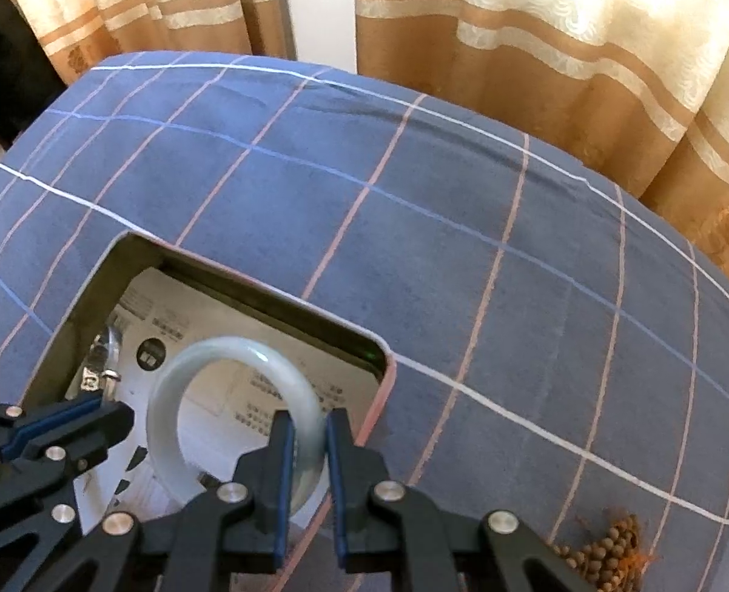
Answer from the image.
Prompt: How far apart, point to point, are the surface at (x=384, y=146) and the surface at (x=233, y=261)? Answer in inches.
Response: 5 in

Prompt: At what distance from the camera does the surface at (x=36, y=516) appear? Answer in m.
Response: 0.05 m

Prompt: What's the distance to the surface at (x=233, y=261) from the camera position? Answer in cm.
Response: 20 cm

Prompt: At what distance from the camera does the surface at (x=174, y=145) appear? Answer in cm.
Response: 24 cm

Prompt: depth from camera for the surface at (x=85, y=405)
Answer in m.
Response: 0.11 m

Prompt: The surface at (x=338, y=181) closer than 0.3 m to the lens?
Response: yes

